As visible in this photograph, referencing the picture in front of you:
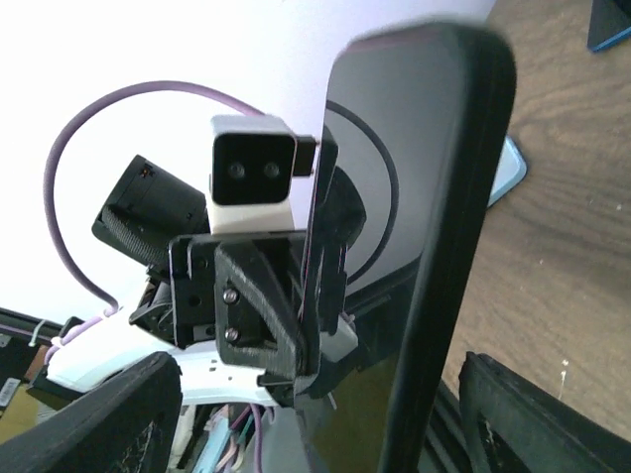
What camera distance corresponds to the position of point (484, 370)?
83 millimetres

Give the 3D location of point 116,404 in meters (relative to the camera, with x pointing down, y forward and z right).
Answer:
(0.029, 0.067, -0.035)

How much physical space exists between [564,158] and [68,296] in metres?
0.766

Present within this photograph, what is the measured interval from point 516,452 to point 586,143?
0.374 m

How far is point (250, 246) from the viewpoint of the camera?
0.188 metres

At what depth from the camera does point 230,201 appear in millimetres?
207

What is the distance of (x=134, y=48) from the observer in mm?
561

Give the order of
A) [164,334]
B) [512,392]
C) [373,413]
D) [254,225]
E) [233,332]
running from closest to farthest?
[512,392] < [373,413] < [233,332] < [254,225] < [164,334]

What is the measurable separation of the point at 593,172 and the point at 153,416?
388 mm

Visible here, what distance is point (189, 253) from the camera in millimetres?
196

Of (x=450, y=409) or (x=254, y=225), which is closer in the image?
(x=254, y=225)

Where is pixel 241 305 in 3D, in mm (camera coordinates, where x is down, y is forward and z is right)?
(33, 183, -35)

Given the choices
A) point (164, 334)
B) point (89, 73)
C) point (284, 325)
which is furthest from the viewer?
point (89, 73)

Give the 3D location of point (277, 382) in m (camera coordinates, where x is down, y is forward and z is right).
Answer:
(0.155, 0.410, -0.041)

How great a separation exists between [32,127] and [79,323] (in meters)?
0.328

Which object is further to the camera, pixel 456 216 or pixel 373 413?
pixel 373 413

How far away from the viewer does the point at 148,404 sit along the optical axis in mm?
78

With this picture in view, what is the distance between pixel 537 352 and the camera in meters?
0.318

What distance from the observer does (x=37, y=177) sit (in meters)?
0.599

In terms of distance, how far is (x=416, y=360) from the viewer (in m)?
0.082

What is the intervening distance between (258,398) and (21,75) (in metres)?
0.553

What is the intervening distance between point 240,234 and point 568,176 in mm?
316
